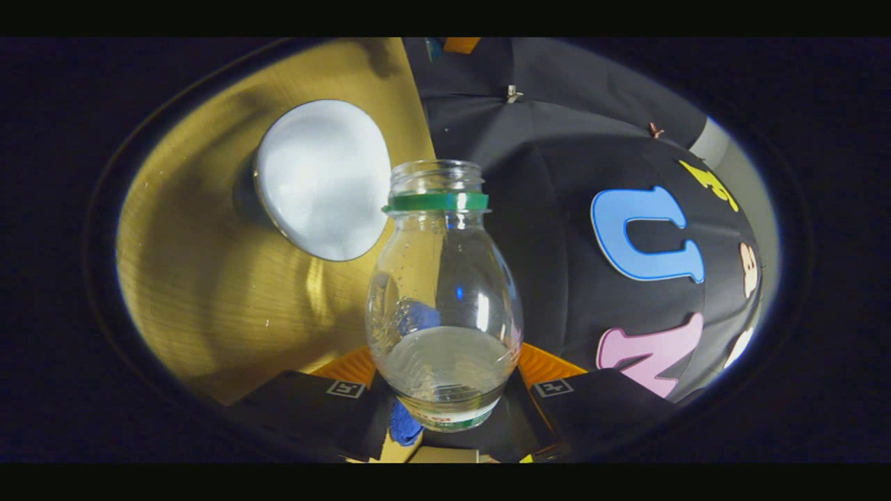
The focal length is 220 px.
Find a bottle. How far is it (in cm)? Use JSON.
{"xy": [443, 314], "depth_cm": 7.2}
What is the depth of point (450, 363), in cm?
7.3
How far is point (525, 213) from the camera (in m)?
0.434
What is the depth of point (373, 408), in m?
0.061
